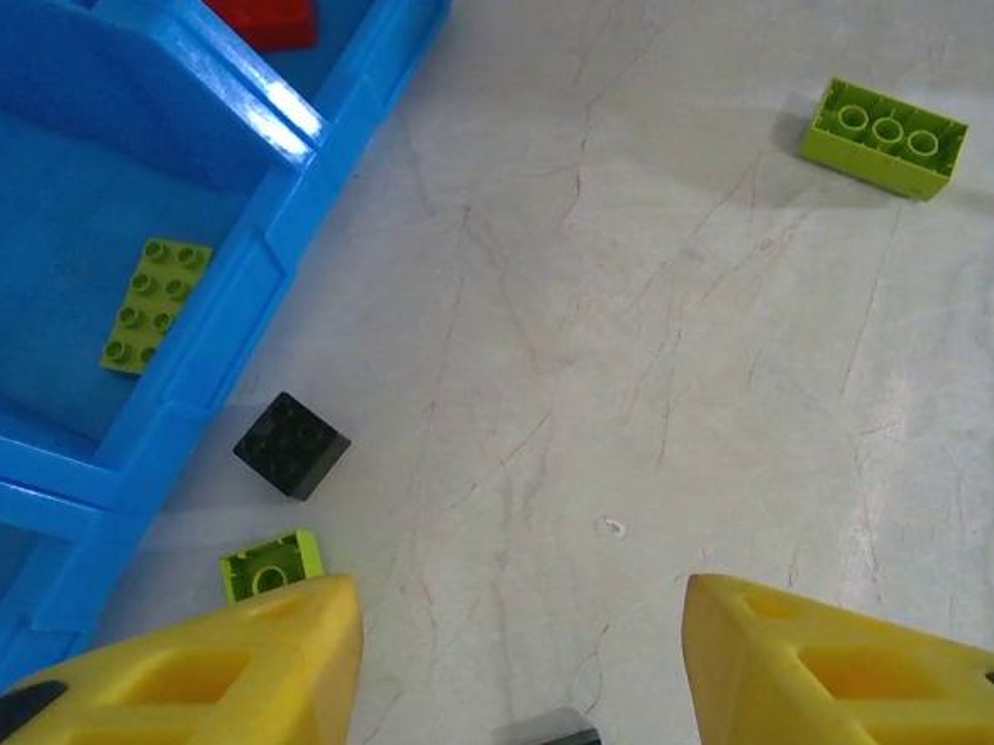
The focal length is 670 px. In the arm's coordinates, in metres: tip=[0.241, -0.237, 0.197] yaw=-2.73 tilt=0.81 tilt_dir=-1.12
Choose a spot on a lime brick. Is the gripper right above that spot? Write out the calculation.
Lime brick: at (886, 136)
Going straight down, the gripper lands at: (541, 607)
Offset right in the image: about 0.164 m
Offset up in the image: about 0.201 m
Image right, in the arm's axes = (cos(yaw), sin(yaw)) = (cos(-2.73), sin(-2.73)) = (-0.916, -0.400)
Image up, in the arm's axes = (-sin(yaw), cos(yaw)) = (0.400, -0.916)
Move = offset right * image right + offset up * image up = 0.164 * (-0.916, -0.400) + 0.201 * (0.400, -0.916) = (-0.070, -0.250) m
New position = tip + move = (0.241, -0.237) + (-0.070, -0.250) = (0.171, -0.487) m
Distance to move = sqrt((-0.070)^2 + (-0.250)^2) = 0.260 m
Lined up (within 0.02 m)? 0.260 >= 0.02, so no
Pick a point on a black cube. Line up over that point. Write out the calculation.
Black cube: at (293, 446)
Going straight down, the gripper lands at: (541, 607)
Offset right in the image: about -0.097 m
Offset up in the image: about 0.062 m
Image right, in the arm's axes = (cos(yaw), sin(yaw)) = (cos(-2.73), sin(-2.73)) = (-0.916, -0.400)
Image up, in the arm's axes = (-sin(yaw), cos(yaw)) = (0.400, -0.916)
Move = offset right * image right + offset up * image up = -0.097 * (-0.916, -0.400) + 0.062 * (0.400, -0.916) = (0.114, -0.018) m
New position = tip + move = (0.241, -0.237) + (0.114, -0.018) = (0.355, -0.255) m
Distance to move = sqrt(0.114^2 + (-0.018)^2) = 0.115 m
Lined up before moving (within 0.02 m)? 0.115 >= 0.02, so no
